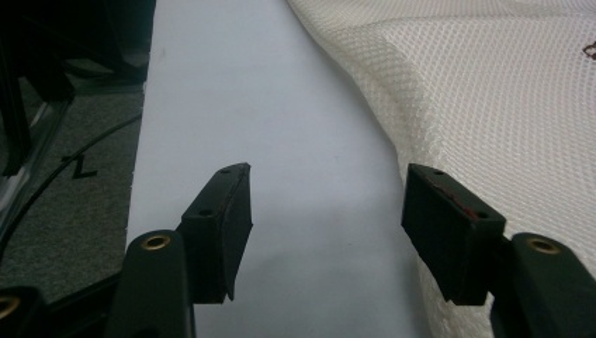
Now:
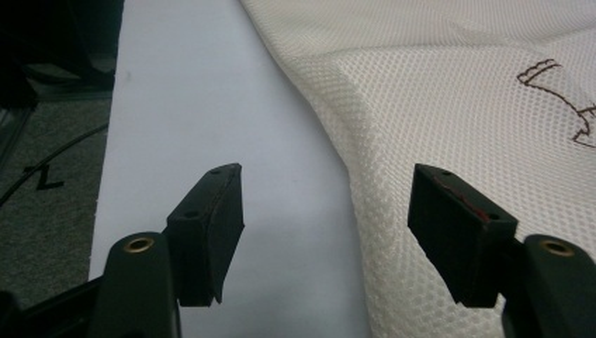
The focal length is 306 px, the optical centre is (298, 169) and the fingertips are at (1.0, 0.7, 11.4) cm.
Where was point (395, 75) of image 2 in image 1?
[445, 46]
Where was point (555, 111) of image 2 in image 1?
out of view
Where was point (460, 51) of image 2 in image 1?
[517, 21]
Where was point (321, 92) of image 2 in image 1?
[365, 63]
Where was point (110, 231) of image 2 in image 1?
[142, 217]
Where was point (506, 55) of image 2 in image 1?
[571, 26]
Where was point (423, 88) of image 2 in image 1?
[476, 60]
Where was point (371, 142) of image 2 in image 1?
[425, 113]
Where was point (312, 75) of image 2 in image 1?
[356, 46]
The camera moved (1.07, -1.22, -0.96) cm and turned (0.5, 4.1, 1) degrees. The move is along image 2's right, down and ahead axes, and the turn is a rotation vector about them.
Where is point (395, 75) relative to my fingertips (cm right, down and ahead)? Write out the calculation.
In image 1: (445, 46)
Lens distortion: small
Corrected for the turn = (445, 46) rotated by (-0.5, -4.1, -1) degrees = (416, 51)
Shift in y = 51 - 75 = -24 px
Pixels from centre = 51 - 169 = -118 px
Depth = (focal length * move down - pixels from centre * move ahead) / shift = (306 * (-1.22) - (-118) * (-0.96)) / (-24) = (-373.32 - 113.28) / (-24) = -486.6 / (-24) = 20.3 cm
Right of the camera = (x - centre x) * depth / focal length = (395 - 298) * 20.3 / 306 = 6.4 cm
Down from the camera = (y - centre y) * depth / focal length = (75 - 169) * 20.3 / 306 = -6.2 cm
Offset = (right, down, depth) - fingertips = (6.4, -6.2, 20.3) - (1.0, 0.7, 11.4) = (5.4, -6.9, 8.9) cm
If I closed now, would that point be between the fingertips? no
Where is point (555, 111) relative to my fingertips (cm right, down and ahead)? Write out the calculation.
In image 1: out of view, so can't triangulate
Depth by eye: about 20.4 cm
Right of the camera: about 17.4 cm
Down from the camera: about -3.9 cm
Offset = (right, down, depth) - fingertips = (17.4, -3.9, 20.4) - (1.0, 0.7, 11.4) = (16.4, -4.6, 9.0) cm
If I closed now, would that point be between the fingertips? no
